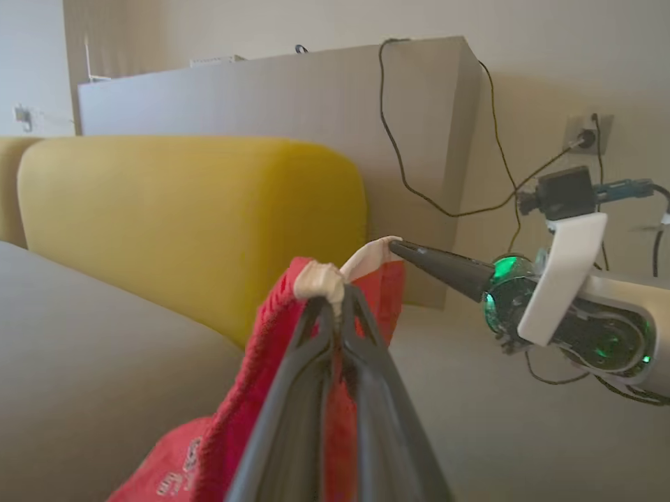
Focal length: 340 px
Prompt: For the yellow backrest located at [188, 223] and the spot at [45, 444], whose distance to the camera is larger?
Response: The yellow backrest located at [188, 223] lies farther out.

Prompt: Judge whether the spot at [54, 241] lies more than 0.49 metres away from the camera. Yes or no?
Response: Yes.

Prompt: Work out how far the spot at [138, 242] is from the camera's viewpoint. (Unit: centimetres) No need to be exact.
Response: It's about 75 centimetres away.

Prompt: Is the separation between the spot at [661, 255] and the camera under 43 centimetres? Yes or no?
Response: No.

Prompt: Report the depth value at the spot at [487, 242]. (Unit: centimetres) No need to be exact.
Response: I'd say 94 centimetres.

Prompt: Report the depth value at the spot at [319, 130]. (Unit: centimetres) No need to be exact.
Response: About 83 centimetres from the camera.

